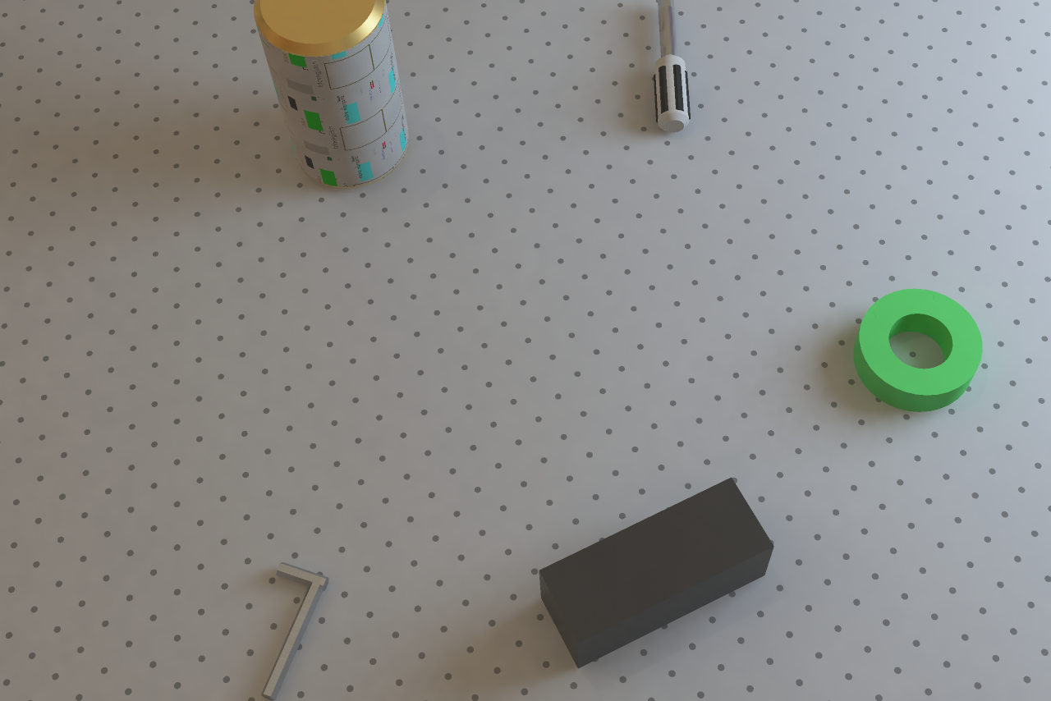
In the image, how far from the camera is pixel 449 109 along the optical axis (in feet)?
2.79

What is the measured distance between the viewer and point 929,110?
83.8cm

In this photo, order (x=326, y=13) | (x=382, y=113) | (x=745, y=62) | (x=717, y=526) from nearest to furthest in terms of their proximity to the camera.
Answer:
1. (x=717, y=526)
2. (x=326, y=13)
3. (x=382, y=113)
4. (x=745, y=62)

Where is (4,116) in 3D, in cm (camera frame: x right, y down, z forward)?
(-30.4, -13.7, 85.9)

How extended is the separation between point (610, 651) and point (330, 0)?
0.35m

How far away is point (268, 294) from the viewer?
2.610ft

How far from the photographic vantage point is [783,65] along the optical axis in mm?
857

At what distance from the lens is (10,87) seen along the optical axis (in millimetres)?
869

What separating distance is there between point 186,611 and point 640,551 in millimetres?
222

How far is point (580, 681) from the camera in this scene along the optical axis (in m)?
0.69

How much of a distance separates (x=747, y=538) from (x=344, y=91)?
0.30 meters

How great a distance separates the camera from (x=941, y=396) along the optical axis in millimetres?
736

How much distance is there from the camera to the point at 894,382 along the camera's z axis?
0.74 meters

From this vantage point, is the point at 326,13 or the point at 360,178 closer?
the point at 326,13

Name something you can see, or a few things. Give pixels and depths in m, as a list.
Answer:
- hex key (297, 625): 0.700 m
- block (654, 571): 0.672 m

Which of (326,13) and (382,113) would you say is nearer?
(326,13)

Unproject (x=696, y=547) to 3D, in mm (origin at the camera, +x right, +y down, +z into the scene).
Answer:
(79, 91, 677)

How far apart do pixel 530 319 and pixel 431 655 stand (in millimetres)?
188
